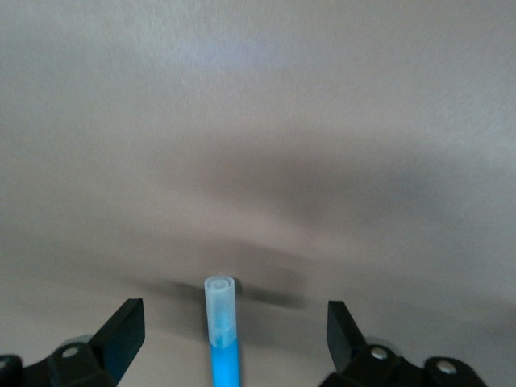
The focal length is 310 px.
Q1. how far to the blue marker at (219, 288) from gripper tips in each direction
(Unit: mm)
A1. left: 10 millimeters; up: 12 millimeters; back: 2 millimeters

